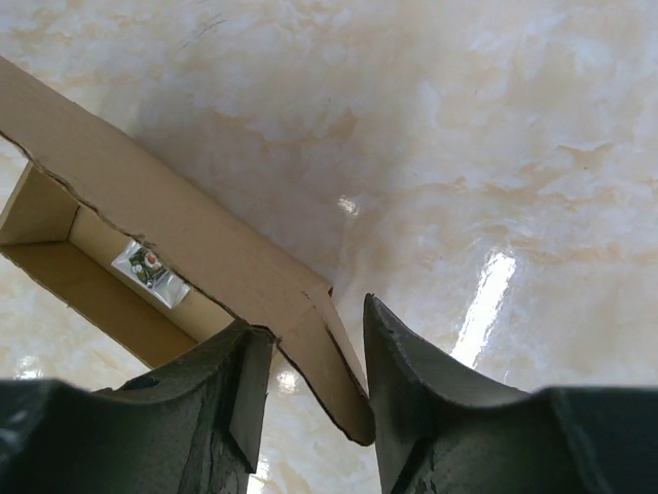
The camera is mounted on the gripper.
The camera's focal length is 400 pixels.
Locate the small plastic packet relative to the gripper fingertips. Express the answer as x, y, z in mm on the camera axes x right, y down, z forward.
(-124, -12, 120)

